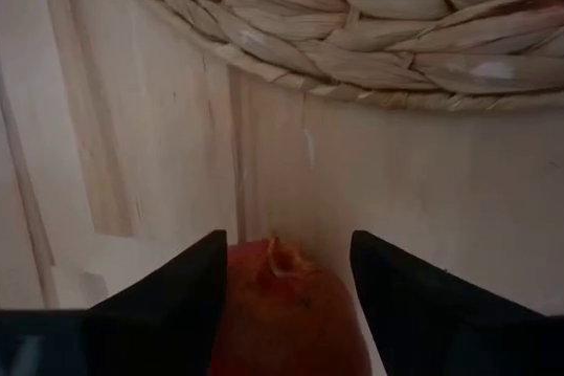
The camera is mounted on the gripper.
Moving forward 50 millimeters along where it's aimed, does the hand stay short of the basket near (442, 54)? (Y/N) N
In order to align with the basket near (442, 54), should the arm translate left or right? Right
